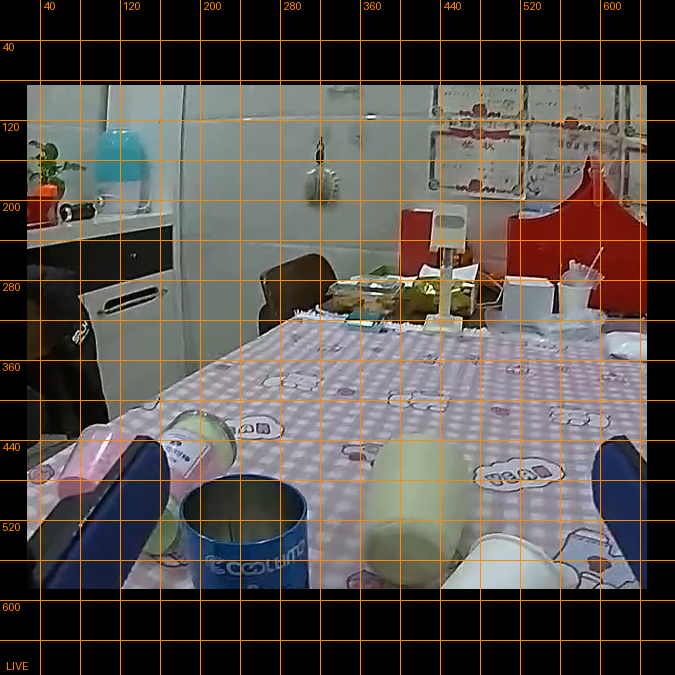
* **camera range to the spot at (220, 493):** 28.7cm
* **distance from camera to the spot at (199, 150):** 163.9cm
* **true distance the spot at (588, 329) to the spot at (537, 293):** 14.3cm
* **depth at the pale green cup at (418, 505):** 34.1cm
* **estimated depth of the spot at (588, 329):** 90.7cm
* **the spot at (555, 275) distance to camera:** 118.7cm
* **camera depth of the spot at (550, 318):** 99.6cm
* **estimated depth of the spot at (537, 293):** 101.0cm
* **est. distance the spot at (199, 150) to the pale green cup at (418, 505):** 156.9cm
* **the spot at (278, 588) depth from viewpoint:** 24.6cm
